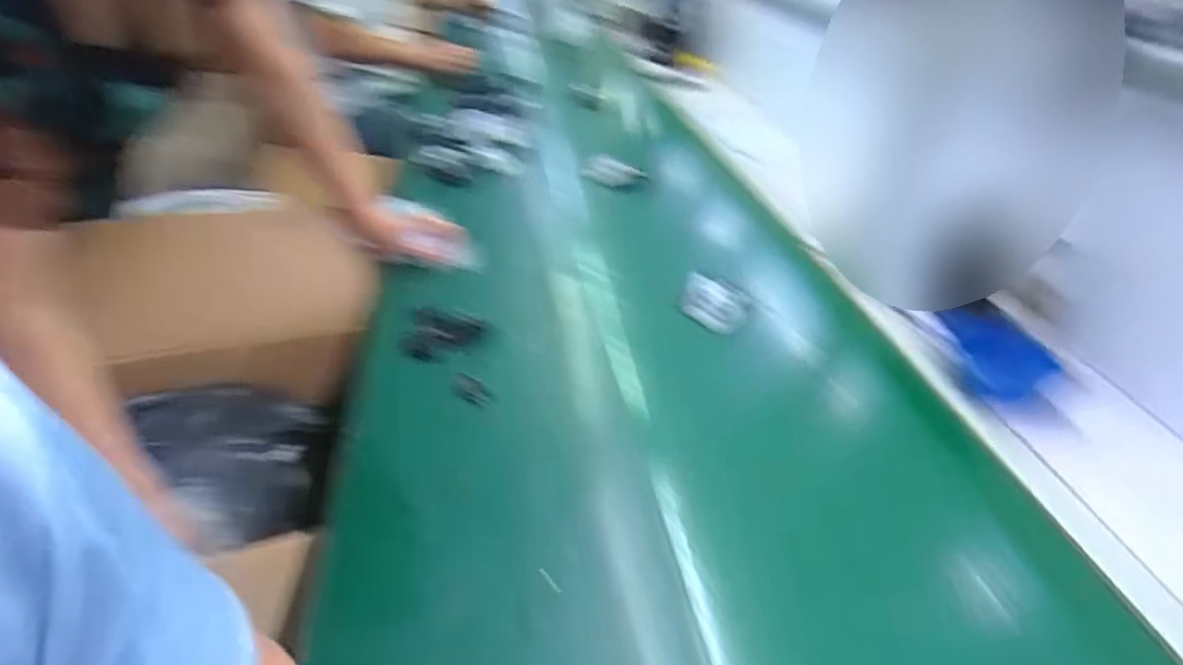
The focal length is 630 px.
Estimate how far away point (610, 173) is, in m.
1.232
